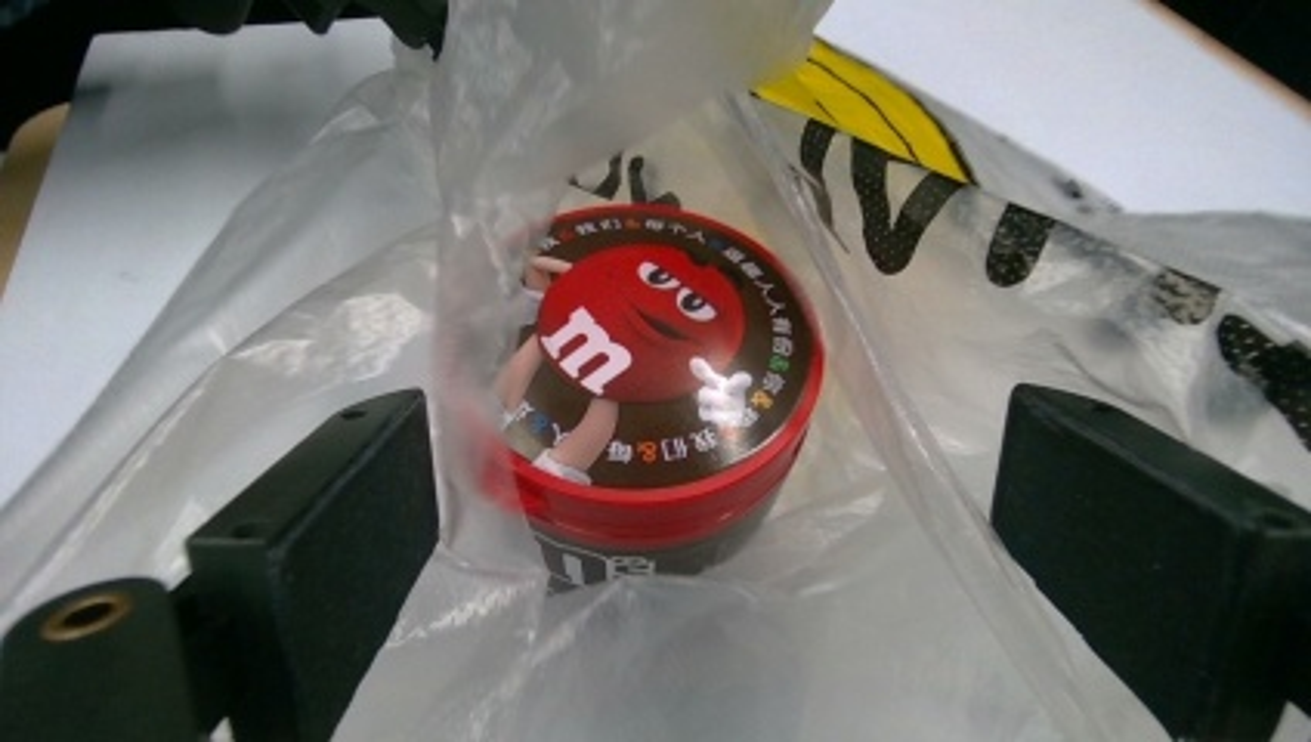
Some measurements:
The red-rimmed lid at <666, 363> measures 4.7 centimetres across.
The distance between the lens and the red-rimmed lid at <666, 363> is 10.7 centimetres.
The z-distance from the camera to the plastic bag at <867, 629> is 16.0 centimetres.
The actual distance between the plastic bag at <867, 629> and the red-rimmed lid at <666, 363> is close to 9.6 centimetres.
